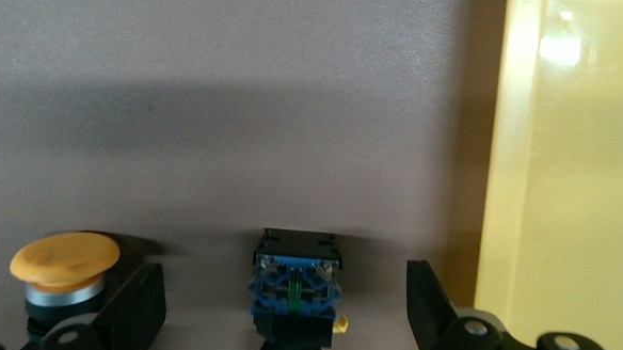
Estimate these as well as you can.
- Would the test x < width / 2 evaluate to true for the yellow tray at (565, 183)?
a) no
b) yes
- a)
- Swiping the yellow-capped button at (63, 260) toward the gripper: right or left, from the camera's view?
a) right
b) left
- a)
- Would shifting the gripper slightly leftward, as seen by the camera, bring it nearer to the yellow-capped button at (63, 260)?
a) yes
b) no
- a)
